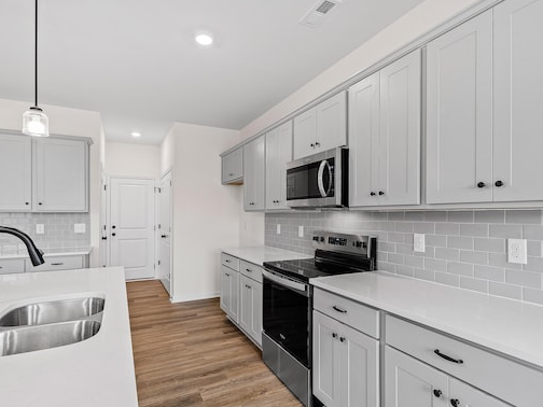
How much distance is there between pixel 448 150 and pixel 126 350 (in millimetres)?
1682

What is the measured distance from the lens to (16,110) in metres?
3.89

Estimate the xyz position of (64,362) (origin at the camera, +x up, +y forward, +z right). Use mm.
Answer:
(-489, 969, -637)

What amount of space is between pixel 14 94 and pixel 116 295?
3.36 m

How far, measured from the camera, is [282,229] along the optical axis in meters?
3.97

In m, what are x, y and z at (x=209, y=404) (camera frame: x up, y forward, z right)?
(-1.44, 2.25, -0.45)

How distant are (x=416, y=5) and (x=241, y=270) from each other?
8.95ft

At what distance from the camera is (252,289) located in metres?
3.15

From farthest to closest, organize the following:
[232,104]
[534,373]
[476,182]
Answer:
[232,104], [476,182], [534,373]

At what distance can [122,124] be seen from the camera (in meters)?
4.87

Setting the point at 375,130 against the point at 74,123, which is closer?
the point at 375,130

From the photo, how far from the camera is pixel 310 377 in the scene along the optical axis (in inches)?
85.3

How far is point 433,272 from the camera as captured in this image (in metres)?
2.00

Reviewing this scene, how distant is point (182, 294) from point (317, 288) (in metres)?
3.16

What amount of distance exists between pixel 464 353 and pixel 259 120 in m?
3.94

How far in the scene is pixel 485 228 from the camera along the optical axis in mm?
1732

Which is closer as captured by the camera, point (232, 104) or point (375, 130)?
point (375, 130)

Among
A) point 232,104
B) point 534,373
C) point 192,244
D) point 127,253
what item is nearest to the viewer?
point 534,373

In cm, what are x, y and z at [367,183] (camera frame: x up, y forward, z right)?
(13, 213, 64)

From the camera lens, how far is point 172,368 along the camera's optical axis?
9.09 ft

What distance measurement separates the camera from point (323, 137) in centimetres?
258

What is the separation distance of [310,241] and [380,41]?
192cm

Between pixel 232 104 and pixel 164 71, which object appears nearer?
pixel 164 71
